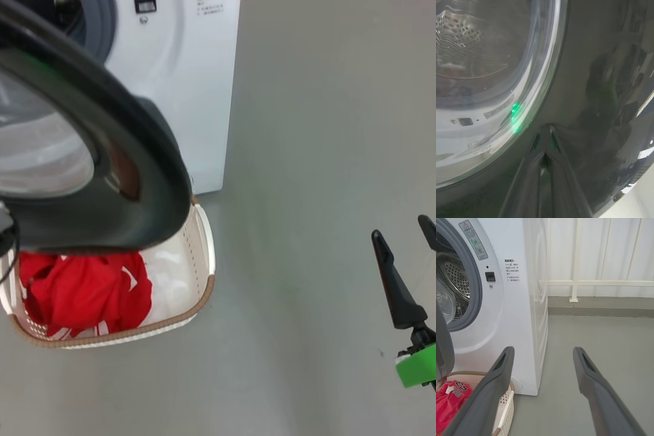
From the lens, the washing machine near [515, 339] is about 17.1 inches away.
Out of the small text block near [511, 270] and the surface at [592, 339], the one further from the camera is the surface at [592, 339].
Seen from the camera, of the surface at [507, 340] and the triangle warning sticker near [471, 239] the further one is the surface at [507, 340].
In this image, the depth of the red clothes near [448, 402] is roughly 15.1 inches.
